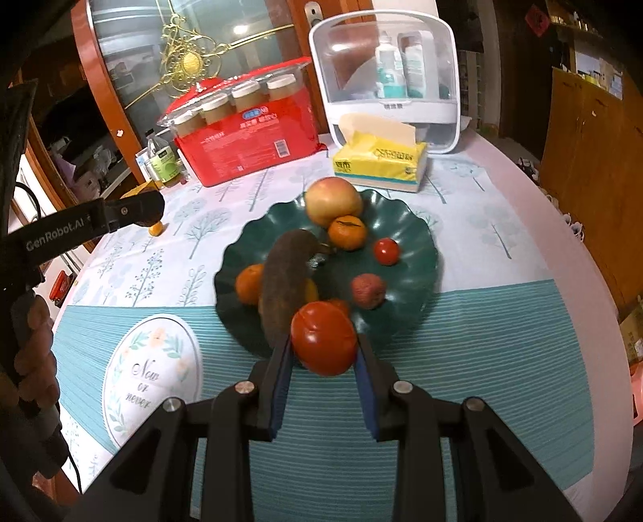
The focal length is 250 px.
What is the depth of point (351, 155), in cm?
33.9
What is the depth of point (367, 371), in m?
0.086
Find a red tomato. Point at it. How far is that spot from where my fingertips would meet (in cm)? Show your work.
Where the fingertips would meet: pixel (324, 343), depth ≈ 12.9 cm
Red tomato: pixel (323, 338), depth ≈ 10.5 cm
Forward = object depth - fingertip depth = 10.5 - 12.9 = -2.4 cm
Right of the fingertips ≈ -0.1 cm
Down from the fingertips ≈ -0.9 cm
Distance = √(forward² + right² + down²) = √((-2.4)² + (-0.1)² + (-0.9)²) = 2.6 cm
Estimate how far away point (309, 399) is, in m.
0.189
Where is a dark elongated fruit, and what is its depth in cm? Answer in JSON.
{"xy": [285, 281], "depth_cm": 17.0}
